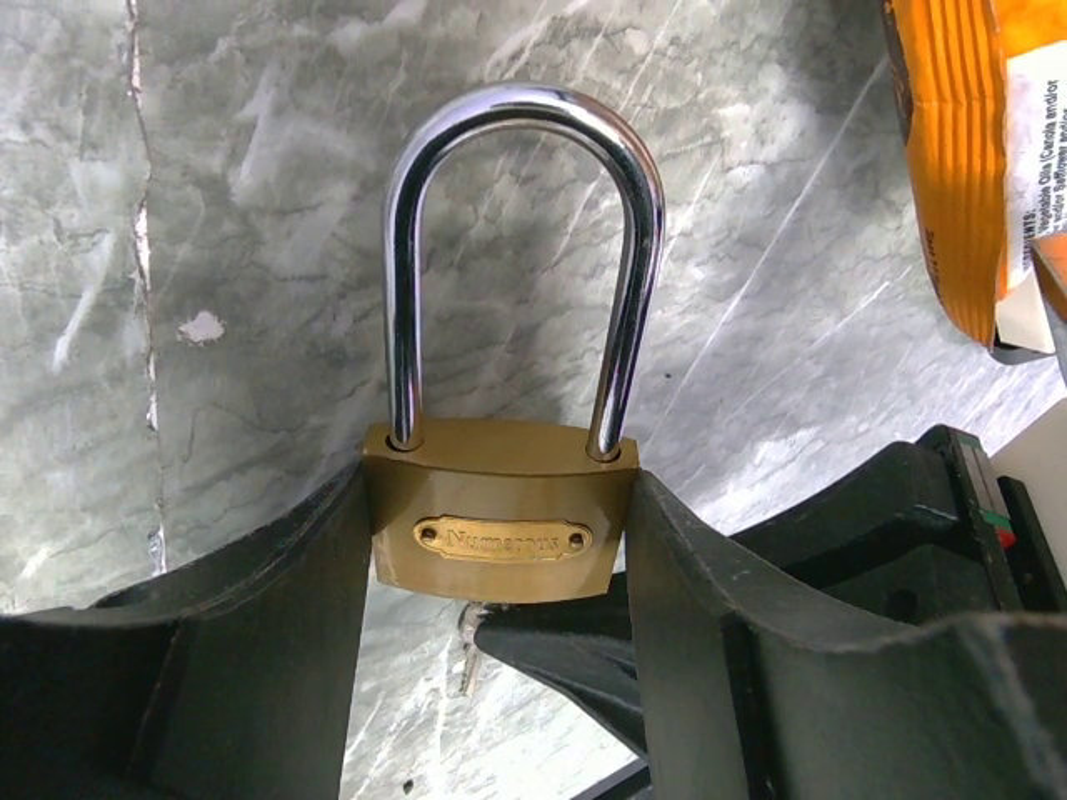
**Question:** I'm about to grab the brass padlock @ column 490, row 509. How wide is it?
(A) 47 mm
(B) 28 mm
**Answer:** A

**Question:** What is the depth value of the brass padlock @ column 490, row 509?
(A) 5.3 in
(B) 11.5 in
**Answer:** A

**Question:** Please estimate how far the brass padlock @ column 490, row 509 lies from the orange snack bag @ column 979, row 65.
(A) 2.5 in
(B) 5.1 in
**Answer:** B

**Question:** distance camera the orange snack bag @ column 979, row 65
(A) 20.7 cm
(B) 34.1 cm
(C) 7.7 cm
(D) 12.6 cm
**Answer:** D

